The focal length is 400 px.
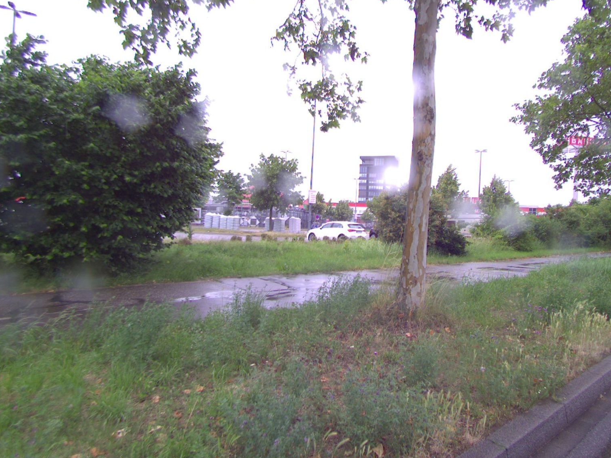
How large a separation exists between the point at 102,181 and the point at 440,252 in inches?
551

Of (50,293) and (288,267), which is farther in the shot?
(288,267)

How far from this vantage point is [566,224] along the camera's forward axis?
24.7 meters

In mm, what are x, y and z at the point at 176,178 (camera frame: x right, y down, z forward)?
(-3142, -1188, 9945)

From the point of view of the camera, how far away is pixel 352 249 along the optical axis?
51.3 feet

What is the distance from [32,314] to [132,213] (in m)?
2.75

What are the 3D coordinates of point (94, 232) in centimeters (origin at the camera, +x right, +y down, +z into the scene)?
(-461, 8, 904)

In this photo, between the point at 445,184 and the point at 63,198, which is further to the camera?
the point at 445,184

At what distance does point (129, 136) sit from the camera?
8233mm

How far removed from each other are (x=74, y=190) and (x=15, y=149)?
3.77ft

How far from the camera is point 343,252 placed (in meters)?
15.2

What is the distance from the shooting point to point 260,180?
36.5m

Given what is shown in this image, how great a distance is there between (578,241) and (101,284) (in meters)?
32.8

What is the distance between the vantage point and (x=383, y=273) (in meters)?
5.19

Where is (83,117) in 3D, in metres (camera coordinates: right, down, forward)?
(-4.28, -2.08, 8.00)

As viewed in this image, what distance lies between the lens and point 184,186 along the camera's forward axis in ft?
32.4

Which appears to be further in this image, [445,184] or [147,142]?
[445,184]

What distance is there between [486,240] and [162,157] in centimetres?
1752

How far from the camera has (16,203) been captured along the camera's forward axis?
8659 millimetres

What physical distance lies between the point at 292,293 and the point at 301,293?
8.2 inches

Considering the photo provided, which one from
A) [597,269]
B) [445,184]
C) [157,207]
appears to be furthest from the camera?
[445,184]

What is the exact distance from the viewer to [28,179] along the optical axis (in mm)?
8059

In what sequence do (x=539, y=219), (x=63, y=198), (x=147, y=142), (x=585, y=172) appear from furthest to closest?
1. (x=539, y=219)
2. (x=585, y=172)
3. (x=147, y=142)
4. (x=63, y=198)
